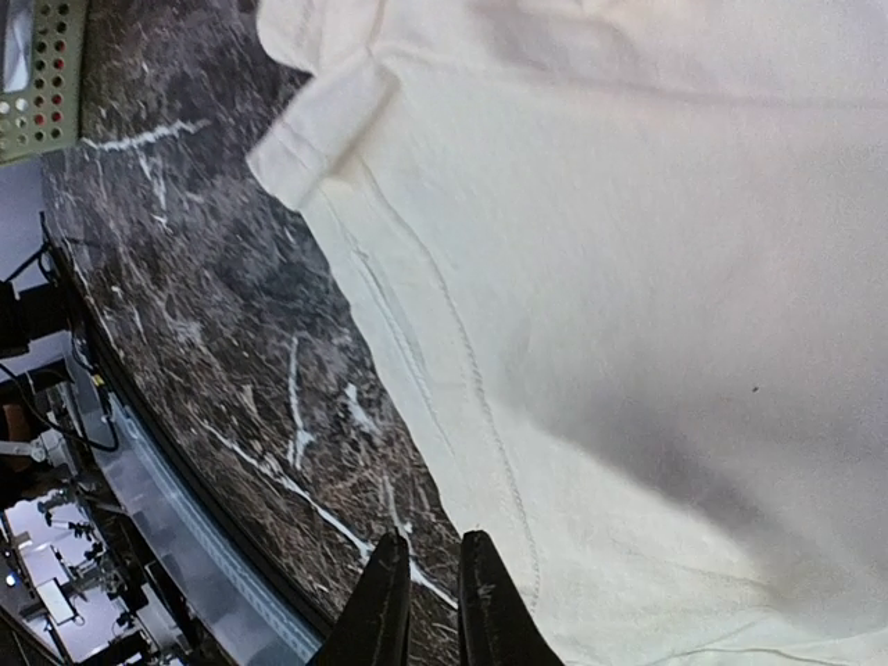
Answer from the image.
- Should the arm shift up or down, in the image from its camera, to be aimed at the white cloth near x=597, y=218?
= up
